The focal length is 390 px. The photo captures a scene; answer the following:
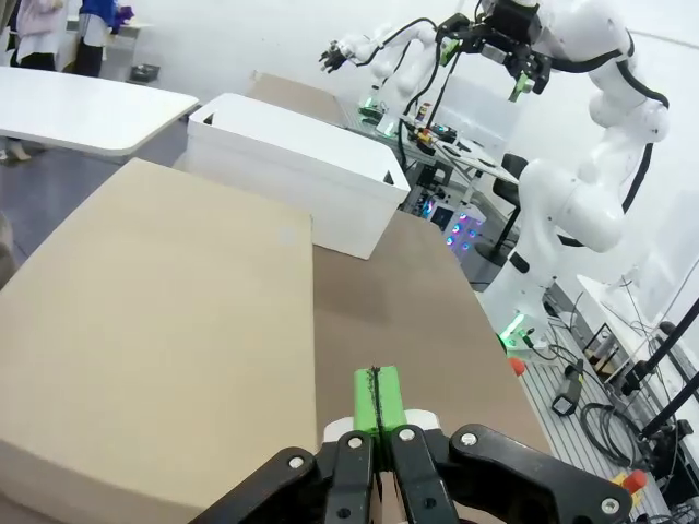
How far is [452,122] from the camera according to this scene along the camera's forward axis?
129.88 inches

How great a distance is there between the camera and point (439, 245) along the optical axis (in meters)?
0.87

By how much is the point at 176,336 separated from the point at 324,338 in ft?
0.84

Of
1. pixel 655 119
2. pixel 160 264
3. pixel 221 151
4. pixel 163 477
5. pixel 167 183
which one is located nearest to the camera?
pixel 163 477

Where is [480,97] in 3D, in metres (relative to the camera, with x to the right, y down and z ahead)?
(1.112, -1.669, 3.177)

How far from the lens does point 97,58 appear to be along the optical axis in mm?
2119

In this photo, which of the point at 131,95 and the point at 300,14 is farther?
the point at 300,14

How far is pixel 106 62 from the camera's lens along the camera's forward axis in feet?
9.52

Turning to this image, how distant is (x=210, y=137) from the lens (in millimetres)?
532

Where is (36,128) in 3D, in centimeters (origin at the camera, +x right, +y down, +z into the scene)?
(-73.4, -35.4, 63.9)

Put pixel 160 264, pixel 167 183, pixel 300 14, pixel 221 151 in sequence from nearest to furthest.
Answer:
1. pixel 160 264
2. pixel 167 183
3. pixel 221 151
4. pixel 300 14

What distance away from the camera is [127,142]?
0.74m

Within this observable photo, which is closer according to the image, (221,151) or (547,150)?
(221,151)

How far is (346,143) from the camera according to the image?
0.78 m

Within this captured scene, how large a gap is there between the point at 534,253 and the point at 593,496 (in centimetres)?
81.0

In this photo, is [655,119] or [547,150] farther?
[547,150]

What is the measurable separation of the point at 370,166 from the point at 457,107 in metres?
2.90

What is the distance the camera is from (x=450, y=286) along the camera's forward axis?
2.374ft

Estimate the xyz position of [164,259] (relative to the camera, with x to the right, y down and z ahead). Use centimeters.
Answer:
(-15.0, -1.8, 28.3)

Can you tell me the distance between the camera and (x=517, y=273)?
819 millimetres

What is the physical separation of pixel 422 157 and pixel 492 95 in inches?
46.77

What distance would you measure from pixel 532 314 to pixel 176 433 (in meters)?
0.83

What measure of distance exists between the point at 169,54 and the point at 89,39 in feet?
4.31
